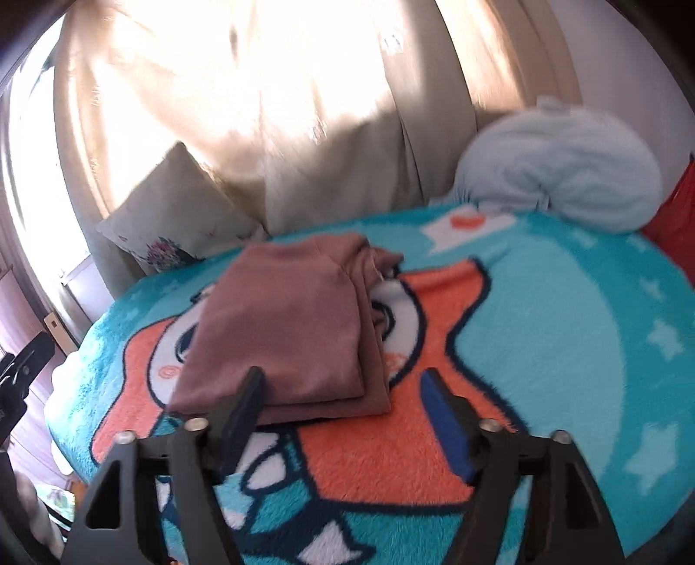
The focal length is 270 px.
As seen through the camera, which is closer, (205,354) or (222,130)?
(205,354)

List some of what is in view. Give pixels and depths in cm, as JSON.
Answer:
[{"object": "brown garment", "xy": [286, 322], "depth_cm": 22.4}, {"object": "teal blanket", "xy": [564, 313], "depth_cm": 17.4}]

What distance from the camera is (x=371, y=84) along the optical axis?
388 millimetres

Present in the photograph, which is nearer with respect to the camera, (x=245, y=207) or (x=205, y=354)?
(x=205, y=354)

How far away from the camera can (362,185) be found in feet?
1.66

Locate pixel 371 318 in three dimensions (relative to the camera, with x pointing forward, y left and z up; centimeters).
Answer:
(21.7, -2.1, -2.0)

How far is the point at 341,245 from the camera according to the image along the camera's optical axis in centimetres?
29.8

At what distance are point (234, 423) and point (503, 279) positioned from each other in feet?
0.88

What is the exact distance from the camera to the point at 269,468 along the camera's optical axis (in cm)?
15.4

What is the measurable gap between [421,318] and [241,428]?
192mm

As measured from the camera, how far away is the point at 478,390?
0.16 metres

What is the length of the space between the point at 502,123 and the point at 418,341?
1.410 ft

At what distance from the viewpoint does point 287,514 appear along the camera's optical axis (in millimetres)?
123

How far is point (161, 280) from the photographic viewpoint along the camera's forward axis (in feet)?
1.92

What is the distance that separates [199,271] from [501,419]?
0.60 metres

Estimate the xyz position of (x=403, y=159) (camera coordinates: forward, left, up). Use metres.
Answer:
(0.476, -0.115, 0.263)

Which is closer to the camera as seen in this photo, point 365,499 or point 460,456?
point 460,456

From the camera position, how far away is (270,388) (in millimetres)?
183
